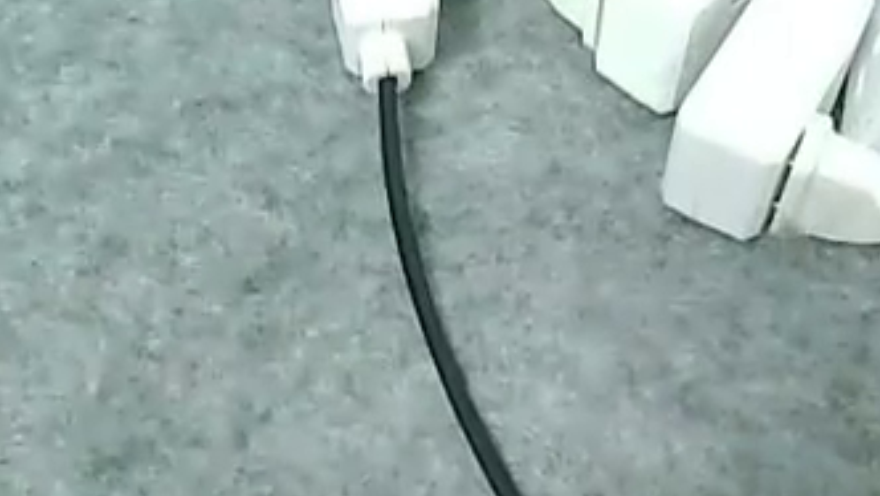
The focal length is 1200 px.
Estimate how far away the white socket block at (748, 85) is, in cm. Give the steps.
Physical size ≈ 1.8 cm
Edge pixels: (708, 65), (812, 119)
Size in the image = √((812 - 708)² + (119 - 65)²) = 117 px
Depth = focal length × physical size / size in the image = 1200 × 1.8 / 117 = 18.5 cm
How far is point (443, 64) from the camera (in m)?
0.21
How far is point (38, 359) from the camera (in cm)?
18.3
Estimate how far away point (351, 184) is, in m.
0.20
